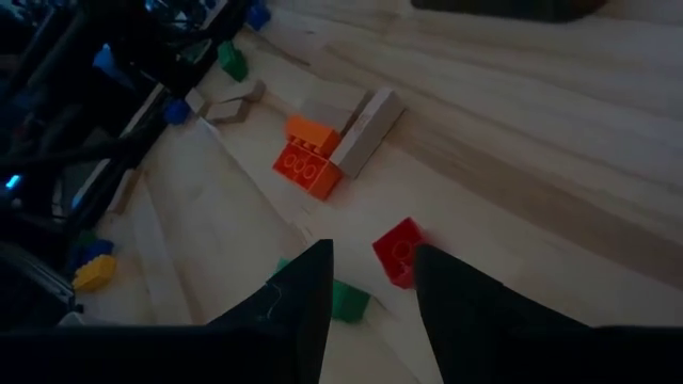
Operator: Which is positioned closer to the gripper's fingertips, the orange brick at (310, 170) or the green brick at (349, 298)?
Robot: The green brick.
Operator: Looking at the frame, which way is the tan wooden block at (382, 111) from the orange brick at (310, 170), up or down?
Robot: Up.
Operator: Should the gripper move to the right or to the left in order to pull away from the tan wooden block at (382, 111)?
Robot: Left.
